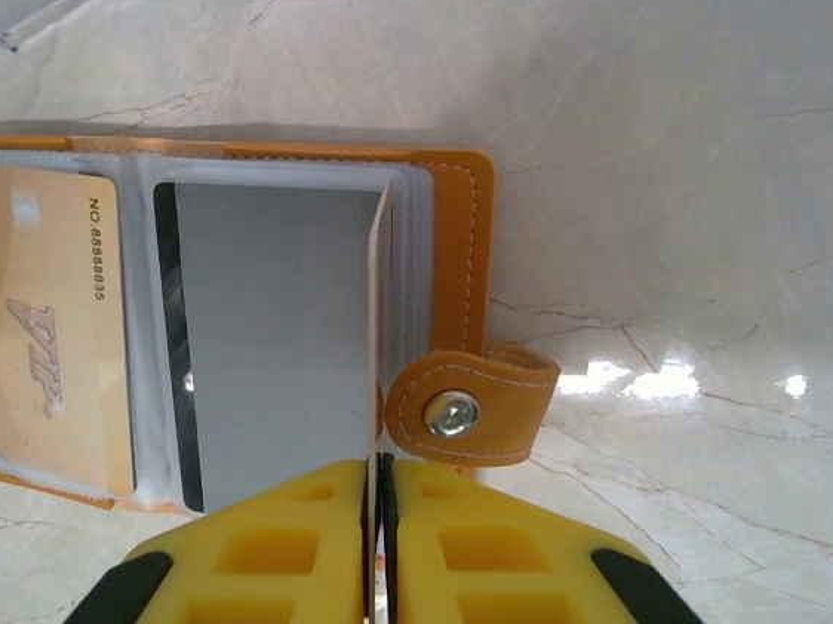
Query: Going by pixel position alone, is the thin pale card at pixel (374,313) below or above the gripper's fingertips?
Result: above
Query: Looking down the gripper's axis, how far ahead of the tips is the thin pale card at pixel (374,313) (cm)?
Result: 3.4 cm
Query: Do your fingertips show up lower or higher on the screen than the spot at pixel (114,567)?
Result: higher
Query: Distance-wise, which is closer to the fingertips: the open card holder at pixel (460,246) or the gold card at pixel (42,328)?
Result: the open card holder
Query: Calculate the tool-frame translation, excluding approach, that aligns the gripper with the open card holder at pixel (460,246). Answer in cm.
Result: right: 1.7 cm / up: 2.3 cm
